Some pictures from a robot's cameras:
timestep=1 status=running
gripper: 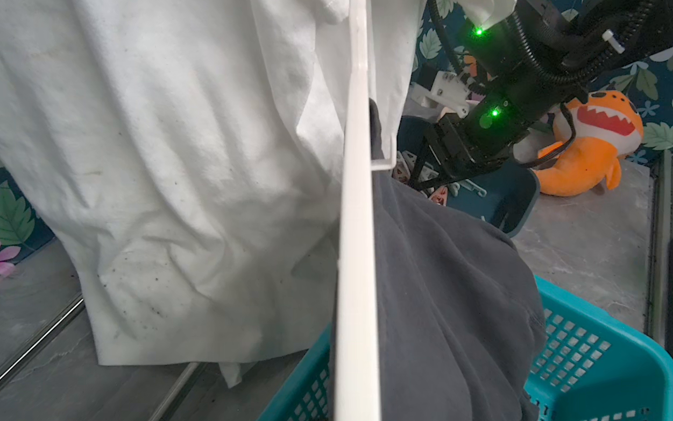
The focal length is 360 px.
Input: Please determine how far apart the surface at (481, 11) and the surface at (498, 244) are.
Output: ~0.182 meters.
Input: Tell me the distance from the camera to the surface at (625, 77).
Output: ~0.604 meters.
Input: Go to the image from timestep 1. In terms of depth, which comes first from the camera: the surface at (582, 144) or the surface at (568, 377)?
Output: The surface at (568, 377).
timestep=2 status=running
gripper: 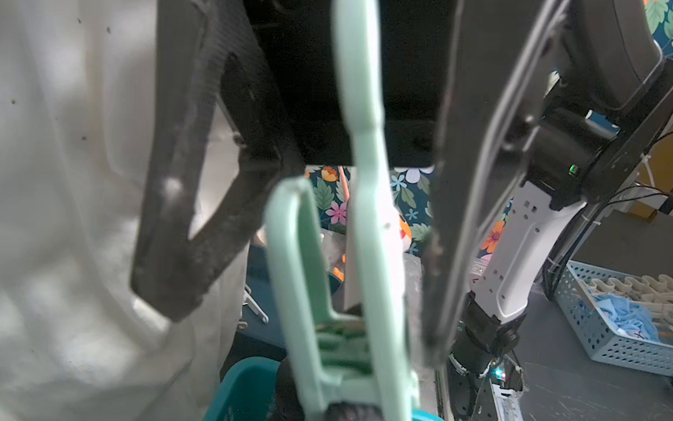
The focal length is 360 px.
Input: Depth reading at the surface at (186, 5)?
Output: ~0.089 meters.
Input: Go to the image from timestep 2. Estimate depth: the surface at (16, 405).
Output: ~0.275 meters.
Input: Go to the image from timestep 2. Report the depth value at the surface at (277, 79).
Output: ~0.119 meters.
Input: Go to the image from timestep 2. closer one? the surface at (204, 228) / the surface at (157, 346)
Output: The surface at (204, 228).
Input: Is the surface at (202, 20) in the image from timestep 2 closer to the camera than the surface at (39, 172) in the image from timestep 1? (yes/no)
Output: Yes.
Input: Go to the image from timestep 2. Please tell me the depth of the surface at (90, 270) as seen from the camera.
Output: ~0.266 meters.
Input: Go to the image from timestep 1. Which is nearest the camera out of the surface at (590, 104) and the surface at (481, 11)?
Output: The surface at (481, 11).
